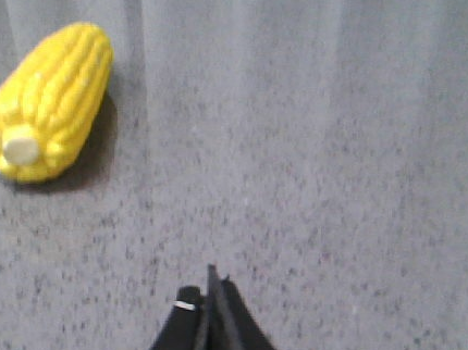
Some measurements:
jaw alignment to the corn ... 7 cm to the left and 2 cm up
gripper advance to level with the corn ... 15 cm
